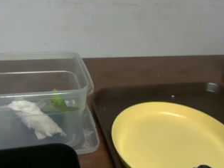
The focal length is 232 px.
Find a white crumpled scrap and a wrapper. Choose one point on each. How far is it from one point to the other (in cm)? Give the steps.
White crumpled scrap: pixel (34, 114), depth ≈ 28.3 cm
Wrapper: pixel (59, 102), depth ≈ 28.1 cm
Offset across the image ≈ 3.4 cm
Depth offset = 28.3 - 28.1 = 0.2 cm
Distance = √(offset across the image² + depth offset²) = √(3.4² + 0.2²) = 3.4 cm
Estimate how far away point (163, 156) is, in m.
0.327
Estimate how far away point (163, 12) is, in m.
0.594
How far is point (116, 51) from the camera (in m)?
0.626
